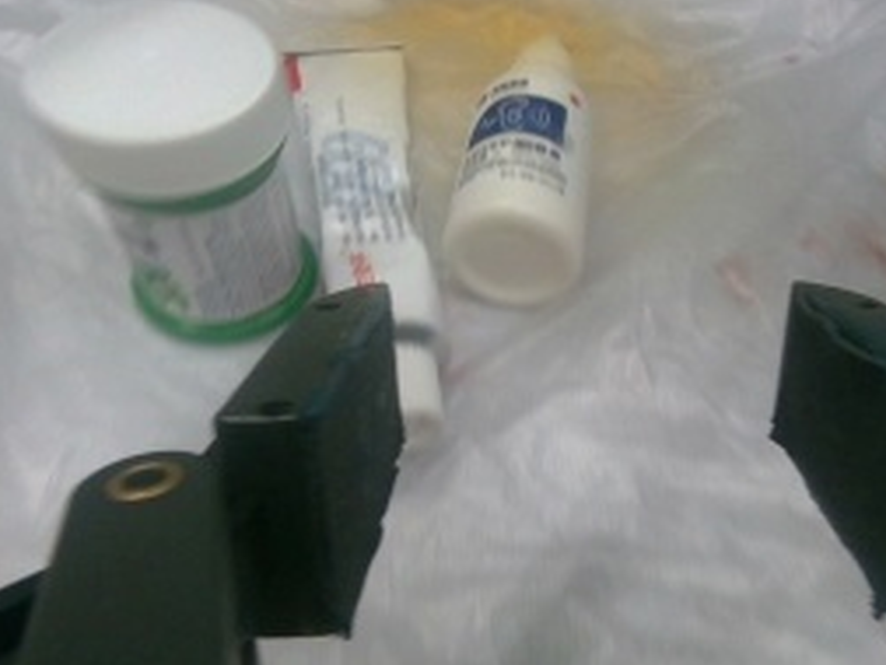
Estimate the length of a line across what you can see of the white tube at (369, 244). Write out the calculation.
Actual size ≈ 2.0 cm
Opposite edges: (324, 251), (418, 237)
Apparent size = √((418 - 324)² + (251 - 237)²) = 95 px
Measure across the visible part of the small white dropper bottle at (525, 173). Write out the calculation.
Actual size ≈ 2.8 cm
Opposite edges: (464, 173), (586, 173)
Apparent size = 586 - 464 = 122 px
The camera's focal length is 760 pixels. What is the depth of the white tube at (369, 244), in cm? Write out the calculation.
Distance from the camera = focal length · actual size / apparent size = 760 · 2.0 / 95 = 16.0 cm
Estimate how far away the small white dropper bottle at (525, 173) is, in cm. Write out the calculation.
Distance from the camera = focal length · actual size / apparent size = 760 · 2.8 / 122 = 17.4 cm
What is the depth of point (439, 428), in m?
0.150
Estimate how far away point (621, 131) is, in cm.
21.5
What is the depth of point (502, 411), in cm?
16.2
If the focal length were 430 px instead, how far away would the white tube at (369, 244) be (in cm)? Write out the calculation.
Distance from the camera = focal length · actual size / apparent size = 430 · 2.0 / 95 = 9.1 cm
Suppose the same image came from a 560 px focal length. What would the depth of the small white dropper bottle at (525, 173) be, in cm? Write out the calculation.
Distance from the camera = focal length · actual size / apparent size = 560 · 2.8 / 122 = 12.9 cm
